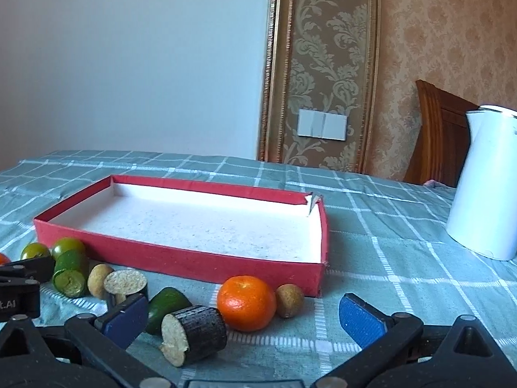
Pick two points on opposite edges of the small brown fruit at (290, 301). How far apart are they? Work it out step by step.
True size ≈ 2.7 cm
Endpoints: (289, 283), (291, 317)
Apparent size = √((291 − 289)² + (317 − 283)²) = 34 px
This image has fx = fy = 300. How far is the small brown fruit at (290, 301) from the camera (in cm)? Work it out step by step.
Distance from the camera = focal length × true size / apparent size = 300 × 2.7 / 34 = 23.8 cm
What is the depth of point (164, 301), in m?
0.20
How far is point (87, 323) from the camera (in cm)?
8.2
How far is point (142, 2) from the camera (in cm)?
76.0
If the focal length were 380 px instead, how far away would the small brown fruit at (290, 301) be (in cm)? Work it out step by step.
Distance from the camera = focal length × true size / apparent size = 380 × 2.7 / 34 = 30.2 cm
